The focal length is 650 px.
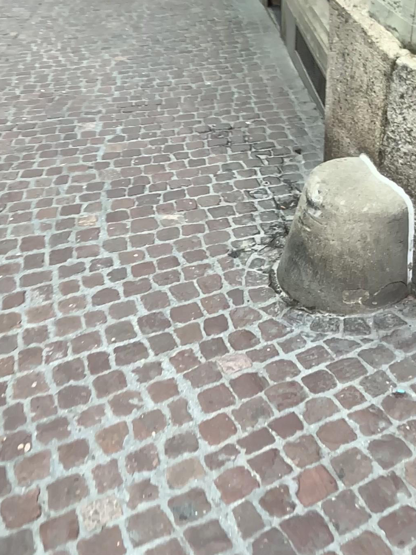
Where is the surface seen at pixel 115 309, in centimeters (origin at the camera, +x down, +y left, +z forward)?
(11, 32, 224)

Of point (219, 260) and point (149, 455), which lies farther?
point (219, 260)

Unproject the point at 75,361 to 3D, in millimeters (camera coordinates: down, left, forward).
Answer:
(260, 412, 2054)

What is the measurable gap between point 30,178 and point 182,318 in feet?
4.63

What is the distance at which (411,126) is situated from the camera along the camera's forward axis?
1845mm

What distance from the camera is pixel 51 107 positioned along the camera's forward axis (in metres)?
3.93

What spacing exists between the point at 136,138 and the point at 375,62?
5.68 feet

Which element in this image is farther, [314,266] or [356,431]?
[314,266]

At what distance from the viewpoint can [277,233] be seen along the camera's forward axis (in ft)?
8.33

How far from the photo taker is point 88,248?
8.47 ft

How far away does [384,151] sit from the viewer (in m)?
2.03

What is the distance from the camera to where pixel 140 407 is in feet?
6.12

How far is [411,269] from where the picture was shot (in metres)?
2.08

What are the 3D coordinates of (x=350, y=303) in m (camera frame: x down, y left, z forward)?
(0.08, -0.46, 2.07)

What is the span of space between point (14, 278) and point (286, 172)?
4.20 feet

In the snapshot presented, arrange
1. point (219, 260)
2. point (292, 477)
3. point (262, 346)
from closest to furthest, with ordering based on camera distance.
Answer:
point (292, 477) → point (262, 346) → point (219, 260)

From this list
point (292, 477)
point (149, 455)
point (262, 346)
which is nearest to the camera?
point (292, 477)

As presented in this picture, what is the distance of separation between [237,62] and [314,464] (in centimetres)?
332

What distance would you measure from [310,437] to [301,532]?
0.88 ft

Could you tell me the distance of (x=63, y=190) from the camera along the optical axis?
3.02 metres

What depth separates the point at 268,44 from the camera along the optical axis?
459cm

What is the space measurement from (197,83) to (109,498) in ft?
9.86
